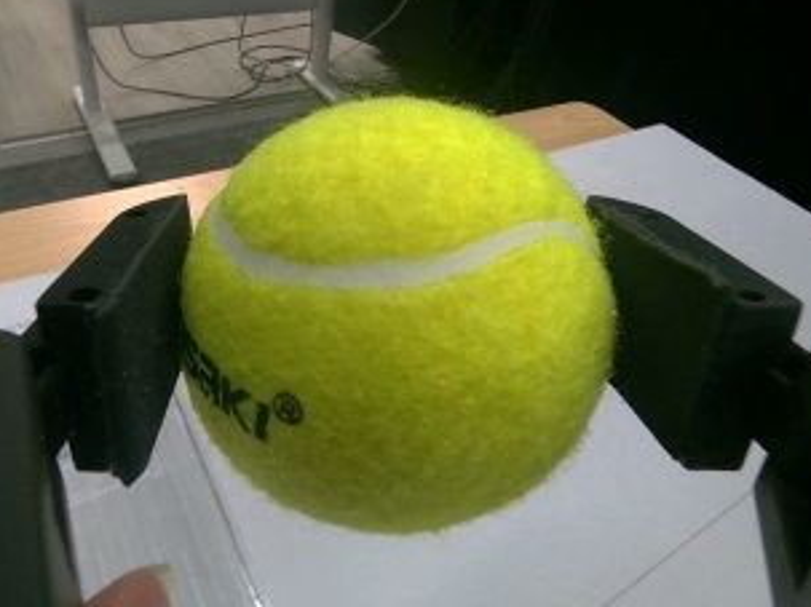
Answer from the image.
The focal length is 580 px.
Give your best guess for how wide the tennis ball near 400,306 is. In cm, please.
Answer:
6.7
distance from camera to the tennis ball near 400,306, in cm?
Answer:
7.6
